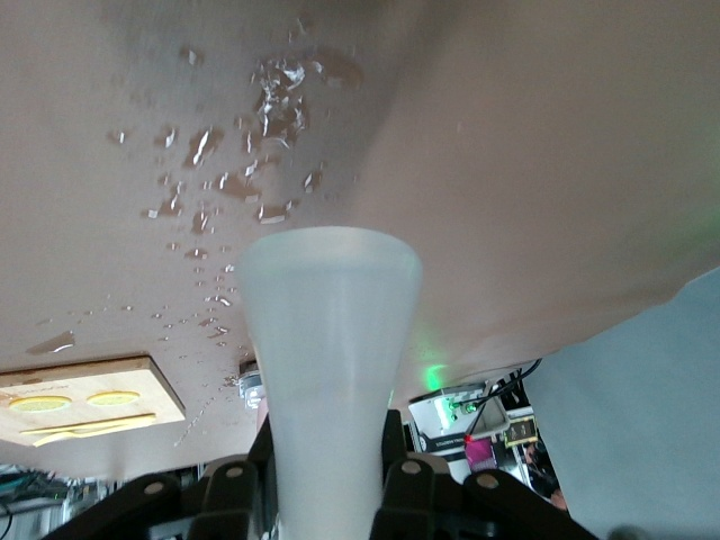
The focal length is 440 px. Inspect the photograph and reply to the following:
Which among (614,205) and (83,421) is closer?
(614,205)

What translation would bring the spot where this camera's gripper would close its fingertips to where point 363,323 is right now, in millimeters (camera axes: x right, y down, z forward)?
(11, -44, -35)

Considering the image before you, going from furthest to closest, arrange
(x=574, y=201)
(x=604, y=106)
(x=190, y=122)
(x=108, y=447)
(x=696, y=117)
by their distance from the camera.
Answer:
(x=108, y=447)
(x=574, y=201)
(x=696, y=117)
(x=604, y=106)
(x=190, y=122)

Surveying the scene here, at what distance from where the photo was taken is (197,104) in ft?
0.67

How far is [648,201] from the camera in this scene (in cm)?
40.4

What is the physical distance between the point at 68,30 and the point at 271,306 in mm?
136

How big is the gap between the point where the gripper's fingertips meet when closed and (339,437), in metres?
0.04

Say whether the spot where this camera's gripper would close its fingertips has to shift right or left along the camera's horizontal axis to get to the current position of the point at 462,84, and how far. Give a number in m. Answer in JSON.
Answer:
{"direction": "right", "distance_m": 0.064}

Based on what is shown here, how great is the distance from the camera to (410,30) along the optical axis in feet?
0.64

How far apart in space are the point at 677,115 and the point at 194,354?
1.702 ft

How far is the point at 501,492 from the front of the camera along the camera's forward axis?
0.10 meters

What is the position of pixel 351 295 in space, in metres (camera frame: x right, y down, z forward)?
(-0.003, 0.007, 0.128)

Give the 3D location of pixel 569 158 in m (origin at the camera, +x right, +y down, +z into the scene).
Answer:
(0.149, -0.082, 0.311)

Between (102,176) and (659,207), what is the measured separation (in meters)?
0.47

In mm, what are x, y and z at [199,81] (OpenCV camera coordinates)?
(-73, -86, 195)

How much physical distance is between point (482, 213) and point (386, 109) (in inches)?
6.15

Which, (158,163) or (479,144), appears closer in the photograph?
(158,163)

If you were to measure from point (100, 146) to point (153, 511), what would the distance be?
0.605 feet

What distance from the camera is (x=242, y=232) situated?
0.31m

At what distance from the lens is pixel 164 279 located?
0.35 metres

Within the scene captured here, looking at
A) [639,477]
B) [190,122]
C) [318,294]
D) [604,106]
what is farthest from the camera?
[639,477]

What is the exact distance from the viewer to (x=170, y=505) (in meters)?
0.11

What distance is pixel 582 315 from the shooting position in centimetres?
75.8

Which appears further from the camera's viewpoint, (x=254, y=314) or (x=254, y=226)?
(x=254, y=226)

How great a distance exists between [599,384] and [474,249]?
157.7 cm

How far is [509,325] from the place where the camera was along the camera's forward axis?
71.9 centimetres

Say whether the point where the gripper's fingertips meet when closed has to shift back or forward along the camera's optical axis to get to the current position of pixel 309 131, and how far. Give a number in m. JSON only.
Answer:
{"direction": "forward", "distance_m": 0.073}
